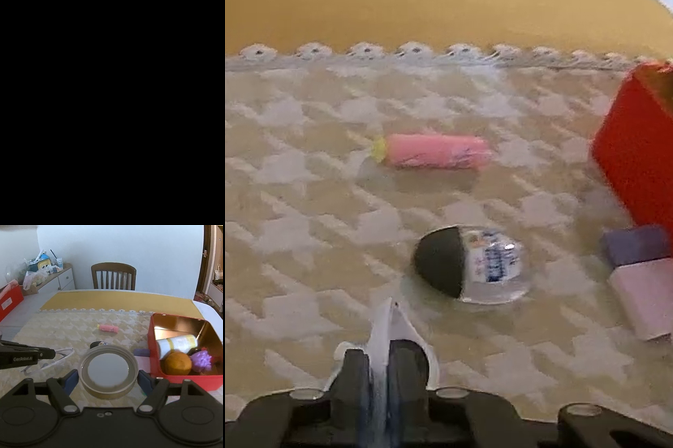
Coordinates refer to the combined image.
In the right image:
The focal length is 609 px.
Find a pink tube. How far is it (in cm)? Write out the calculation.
Pixel: (436, 151)
Opposite edges: (373, 151), (490, 151)
Size in pixels = 490 - 373 = 117 px
Actual size ≈ 6.4 cm
Distance from the camera = focal length * actual size / size in pixels = 609 * 6.4 / 117 = 33.3 cm
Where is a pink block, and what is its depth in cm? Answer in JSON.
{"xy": [651, 295], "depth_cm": 28.2}
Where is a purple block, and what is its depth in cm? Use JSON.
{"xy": [639, 244], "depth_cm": 29.9}
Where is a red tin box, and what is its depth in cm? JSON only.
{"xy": [651, 182], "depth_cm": 31.6}
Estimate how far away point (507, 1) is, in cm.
48.8
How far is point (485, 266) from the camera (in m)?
0.267
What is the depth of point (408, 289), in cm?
27.0
